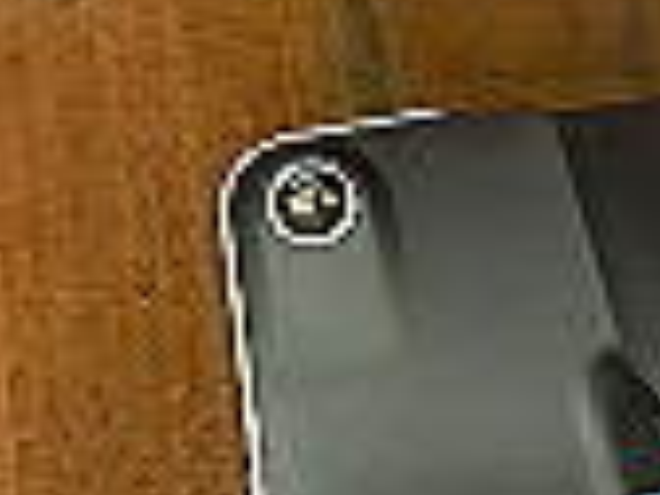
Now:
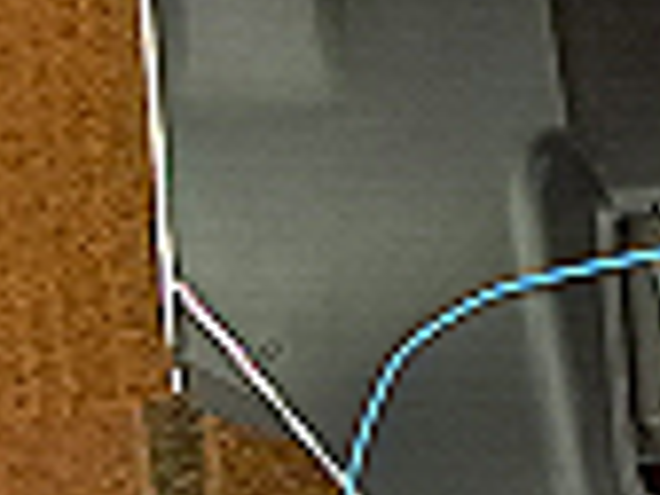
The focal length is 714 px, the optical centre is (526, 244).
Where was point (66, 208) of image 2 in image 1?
[147, 456]
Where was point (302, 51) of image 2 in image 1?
[372, 309]
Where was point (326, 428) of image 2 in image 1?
out of view
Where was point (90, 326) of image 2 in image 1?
out of view
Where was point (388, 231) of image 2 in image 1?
[466, 471]
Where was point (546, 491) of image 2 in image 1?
out of view
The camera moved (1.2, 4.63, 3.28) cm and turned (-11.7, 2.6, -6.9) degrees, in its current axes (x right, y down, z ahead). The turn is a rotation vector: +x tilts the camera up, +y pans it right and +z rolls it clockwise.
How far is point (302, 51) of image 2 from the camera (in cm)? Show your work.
In image 1: (372, 309)
Lens distortion: small
Corrected for the turn = (372, 309) rotated by (11.7, -2.6, 6.9) degrees = (339, 142)
Shift in y = 142 − 51 = 91 px
Pixels from centre = 142 − 244 = -102 px
Depth = (focal length × move down − pixels from centre × move ahead) / shift = (714 × 4.63 − (-102) × 3.28) / 91 = (3305.82 − (-334.56)) / 91 = 3640.38 / 91 = 40.0 cm
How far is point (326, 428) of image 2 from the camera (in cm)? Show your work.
In image 1: out of view, so can't triangulate
Estimated depth ≈ 37.3 cm
